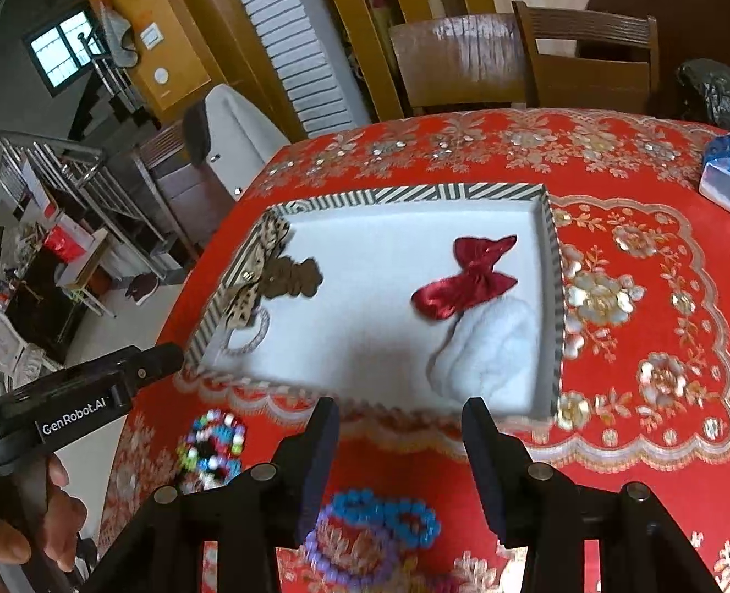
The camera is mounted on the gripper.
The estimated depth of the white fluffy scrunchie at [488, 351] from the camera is 20.0 centimeters.
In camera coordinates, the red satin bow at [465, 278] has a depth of 25.9 centimeters.
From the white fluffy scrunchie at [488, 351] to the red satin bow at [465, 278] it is 7.7 centimeters.
